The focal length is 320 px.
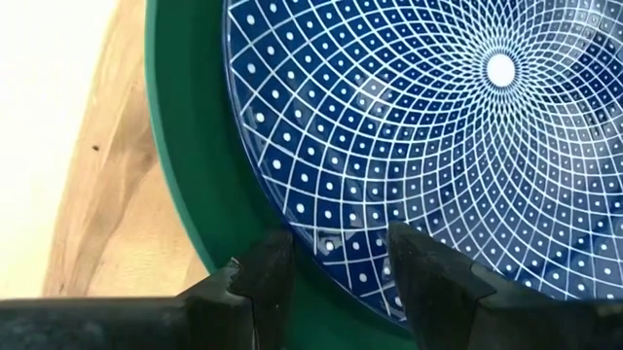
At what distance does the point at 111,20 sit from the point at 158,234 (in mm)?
87

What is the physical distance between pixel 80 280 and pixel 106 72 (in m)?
0.084

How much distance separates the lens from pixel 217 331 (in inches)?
1.54

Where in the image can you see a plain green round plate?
[190, 194]

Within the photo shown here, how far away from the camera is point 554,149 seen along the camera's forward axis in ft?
0.475

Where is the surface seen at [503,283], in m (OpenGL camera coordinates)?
(0.039, -0.022, -0.064)

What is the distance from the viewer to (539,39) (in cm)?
14.2

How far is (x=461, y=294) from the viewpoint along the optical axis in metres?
0.063

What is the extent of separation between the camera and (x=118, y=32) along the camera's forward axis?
123 mm

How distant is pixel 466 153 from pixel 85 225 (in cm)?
16.3

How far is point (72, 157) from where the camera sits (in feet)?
0.404

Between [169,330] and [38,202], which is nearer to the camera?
[169,330]

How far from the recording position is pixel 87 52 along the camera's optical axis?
4.79 inches

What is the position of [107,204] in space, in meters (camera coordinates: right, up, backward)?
(-0.084, -0.011, -0.127)

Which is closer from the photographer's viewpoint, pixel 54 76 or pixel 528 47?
pixel 54 76

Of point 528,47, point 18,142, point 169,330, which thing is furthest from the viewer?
point 528,47

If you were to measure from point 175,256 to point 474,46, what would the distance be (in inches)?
6.24

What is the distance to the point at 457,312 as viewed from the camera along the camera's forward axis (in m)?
0.065
